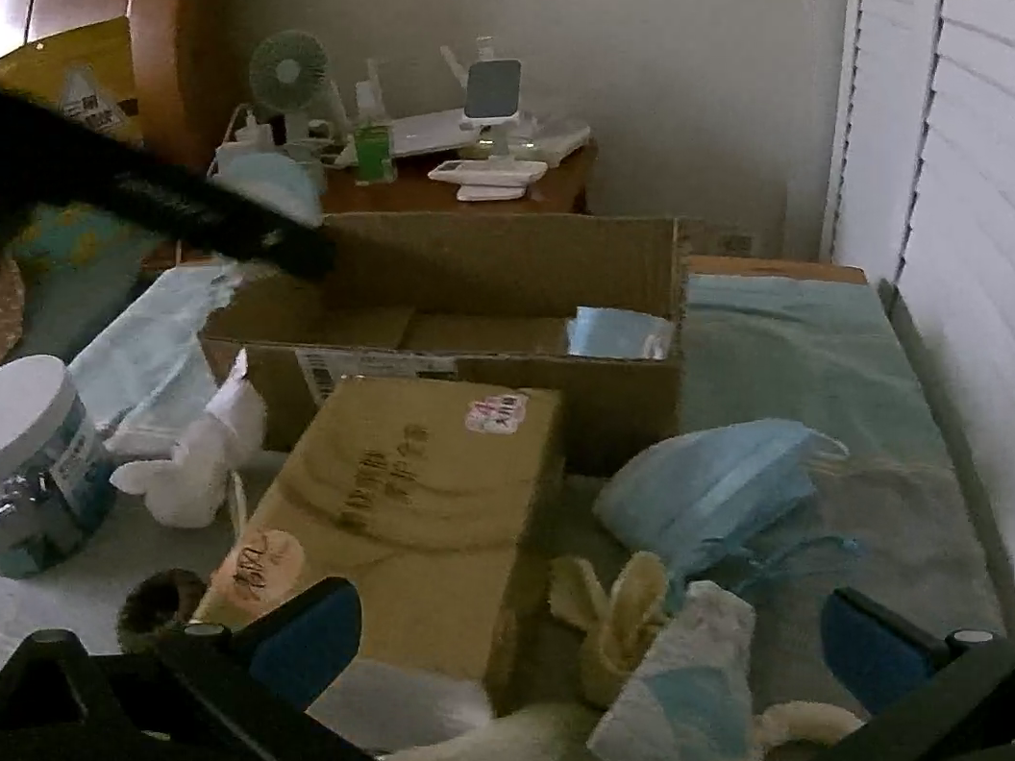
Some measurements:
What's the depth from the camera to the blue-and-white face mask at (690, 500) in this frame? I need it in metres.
0.264 metres.

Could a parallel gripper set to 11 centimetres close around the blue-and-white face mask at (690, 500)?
Yes.

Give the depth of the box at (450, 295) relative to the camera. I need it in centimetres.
41.7 centimetres.

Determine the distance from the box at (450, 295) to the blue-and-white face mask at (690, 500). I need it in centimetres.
22.2 centimetres.

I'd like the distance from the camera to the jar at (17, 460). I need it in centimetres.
24.7 centimetres.

